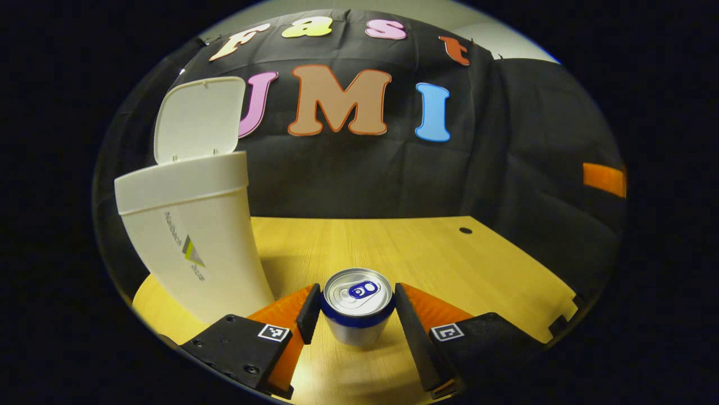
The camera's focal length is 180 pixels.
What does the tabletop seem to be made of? Light-coloured wood
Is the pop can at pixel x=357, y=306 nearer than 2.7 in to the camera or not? no
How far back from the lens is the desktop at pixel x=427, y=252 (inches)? about 17.1 in
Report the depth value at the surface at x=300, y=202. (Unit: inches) about 23.8 in
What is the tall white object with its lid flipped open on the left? A trash bin
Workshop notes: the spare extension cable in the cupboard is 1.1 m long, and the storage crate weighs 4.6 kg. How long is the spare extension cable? The spare extension cable is 1.1 m long.
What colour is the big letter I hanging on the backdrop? Blue
